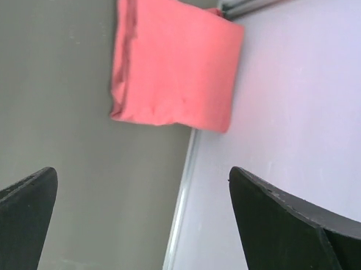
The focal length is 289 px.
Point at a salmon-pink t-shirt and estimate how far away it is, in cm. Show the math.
Location: (172, 75)
Opposite edges: (168, 124), (181, 2)
Size in pixels = √((181 - 168)² + (124 - 2)²) = 123 px
True size ≈ 19.7 cm
Distance = focal length × true size / size in pixels = 289 × 19.7 / 123 = 46.3 cm
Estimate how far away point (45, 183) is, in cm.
13.0
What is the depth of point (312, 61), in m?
0.425
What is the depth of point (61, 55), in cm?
41.4
